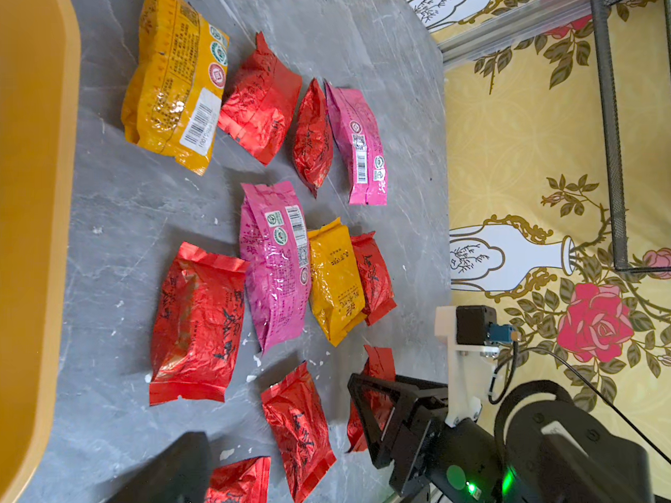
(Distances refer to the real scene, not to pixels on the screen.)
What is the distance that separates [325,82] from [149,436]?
35.6cm

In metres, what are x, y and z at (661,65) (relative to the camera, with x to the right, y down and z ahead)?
(0.530, -0.283, 0.517)

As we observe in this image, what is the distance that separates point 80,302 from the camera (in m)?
0.216

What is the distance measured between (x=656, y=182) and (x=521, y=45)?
13.90 inches

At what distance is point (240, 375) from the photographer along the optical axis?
0.293m

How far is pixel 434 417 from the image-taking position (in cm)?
25.3

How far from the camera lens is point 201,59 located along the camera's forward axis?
244 millimetres

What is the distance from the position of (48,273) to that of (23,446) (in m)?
0.064

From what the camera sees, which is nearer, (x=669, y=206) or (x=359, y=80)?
(x=359, y=80)

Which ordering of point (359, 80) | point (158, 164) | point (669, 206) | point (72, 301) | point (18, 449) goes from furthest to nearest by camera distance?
point (669, 206) > point (359, 80) > point (158, 164) > point (72, 301) > point (18, 449)

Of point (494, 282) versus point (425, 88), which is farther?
point (494, 282)

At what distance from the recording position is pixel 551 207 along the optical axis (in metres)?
0.608

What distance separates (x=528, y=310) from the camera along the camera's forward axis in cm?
62.2

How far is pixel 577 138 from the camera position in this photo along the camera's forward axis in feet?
1.931

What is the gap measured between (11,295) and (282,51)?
0.967 ft

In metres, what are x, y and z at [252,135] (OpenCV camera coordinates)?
(-0.068, -0.091, 0.300)

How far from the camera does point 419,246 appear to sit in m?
0.555

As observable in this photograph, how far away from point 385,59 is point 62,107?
1.507 ft

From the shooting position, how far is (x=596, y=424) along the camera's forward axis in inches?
6.91

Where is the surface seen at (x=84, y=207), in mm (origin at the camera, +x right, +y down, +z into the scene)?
(-149, -24, 222)

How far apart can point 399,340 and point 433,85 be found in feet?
1.510

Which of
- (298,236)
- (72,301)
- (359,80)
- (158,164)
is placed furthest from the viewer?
(359,80)
